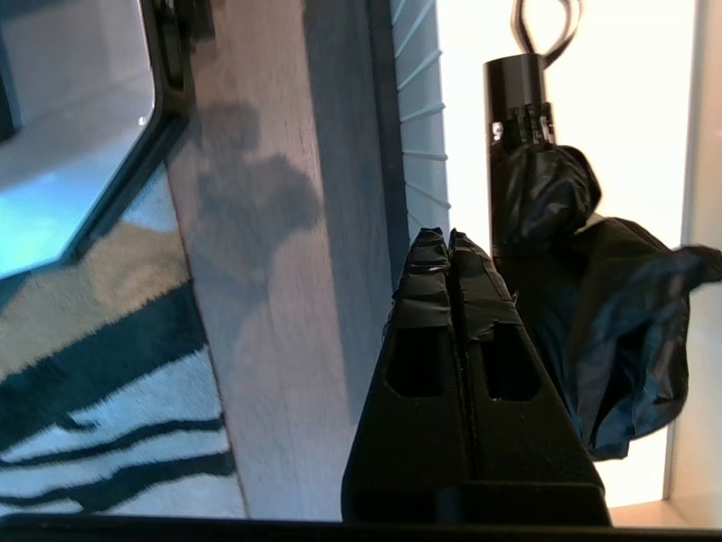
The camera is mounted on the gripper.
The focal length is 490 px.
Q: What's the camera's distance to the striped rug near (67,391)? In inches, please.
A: 25.7 inches
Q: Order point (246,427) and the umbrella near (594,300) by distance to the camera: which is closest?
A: the umbrella near (594,300)
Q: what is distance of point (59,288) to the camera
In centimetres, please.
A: 62.3 centimetres
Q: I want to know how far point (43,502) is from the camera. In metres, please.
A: 0.689 metres
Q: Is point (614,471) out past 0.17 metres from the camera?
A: yes
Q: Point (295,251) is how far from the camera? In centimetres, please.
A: 63.1 centimetres
